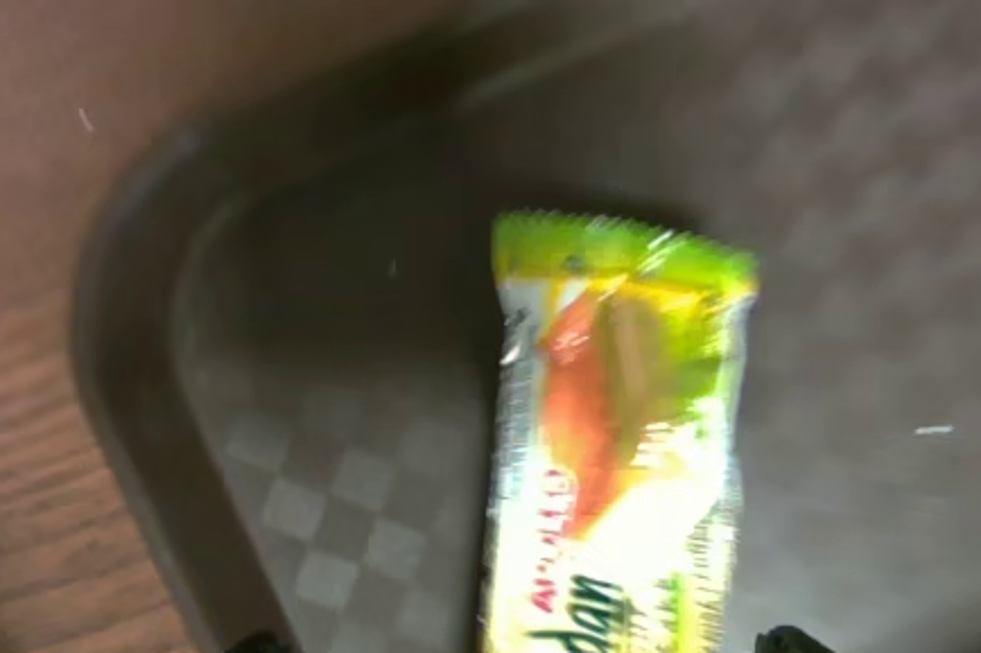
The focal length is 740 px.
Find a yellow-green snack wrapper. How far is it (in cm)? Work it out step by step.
Position in the image: (627, 294)
Edges: (491, 511), (732, 527)
Size in the image = √((732 - 491)² + (527 - 511)²) = 242 px
Actual size ≈ 5.1 cm
Distance = focal length · actual size / size in the image = 740 · 5.1 / 242 = 15.6 cm
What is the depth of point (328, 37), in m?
0.160
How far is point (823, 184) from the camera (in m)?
0.162
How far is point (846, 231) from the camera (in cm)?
16.3
